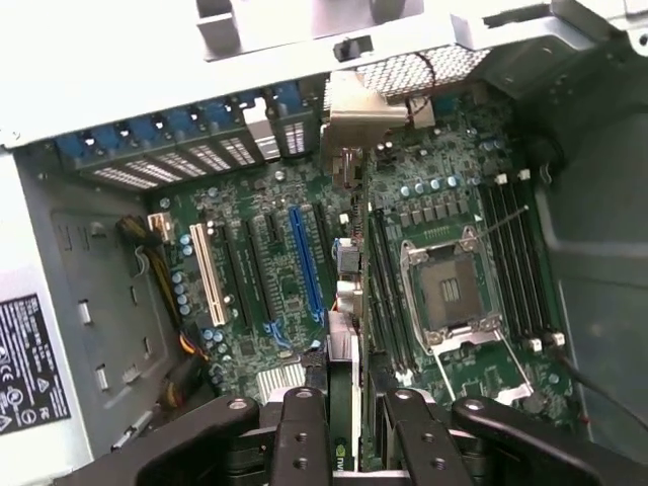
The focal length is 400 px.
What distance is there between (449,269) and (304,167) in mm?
153

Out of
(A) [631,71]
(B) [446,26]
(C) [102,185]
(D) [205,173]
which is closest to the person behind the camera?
(B) [446,26]

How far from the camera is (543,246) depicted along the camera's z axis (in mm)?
349

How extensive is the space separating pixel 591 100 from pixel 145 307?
34.2 centimetres

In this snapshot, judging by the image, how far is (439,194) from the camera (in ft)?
1.129

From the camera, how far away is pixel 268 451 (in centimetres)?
9.7

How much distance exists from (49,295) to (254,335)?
0.174m

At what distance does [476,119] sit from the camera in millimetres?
345

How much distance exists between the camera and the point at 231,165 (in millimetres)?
318

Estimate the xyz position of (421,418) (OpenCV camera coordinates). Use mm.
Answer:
(24, 42, 97)

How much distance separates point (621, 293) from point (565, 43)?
0.174 meters

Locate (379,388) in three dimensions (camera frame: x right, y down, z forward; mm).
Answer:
(17, 43, 121)

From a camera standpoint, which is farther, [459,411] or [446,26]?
[446,26]

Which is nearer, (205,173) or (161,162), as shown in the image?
(161,162)

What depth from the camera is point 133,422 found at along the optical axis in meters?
0.241

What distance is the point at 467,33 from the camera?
0.206 meters

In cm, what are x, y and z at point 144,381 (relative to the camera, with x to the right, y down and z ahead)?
(-12.1, 9.0, 26.8)

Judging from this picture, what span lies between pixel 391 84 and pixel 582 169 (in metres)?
0.152

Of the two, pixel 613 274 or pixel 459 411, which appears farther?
pixel 613 274

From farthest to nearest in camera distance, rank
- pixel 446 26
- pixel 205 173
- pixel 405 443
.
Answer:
pixel 205 173
pixel 446 26
pixel 405 443

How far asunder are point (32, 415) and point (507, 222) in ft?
1.164

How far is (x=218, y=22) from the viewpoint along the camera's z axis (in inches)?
12.52

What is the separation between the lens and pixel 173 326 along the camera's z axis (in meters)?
0.336
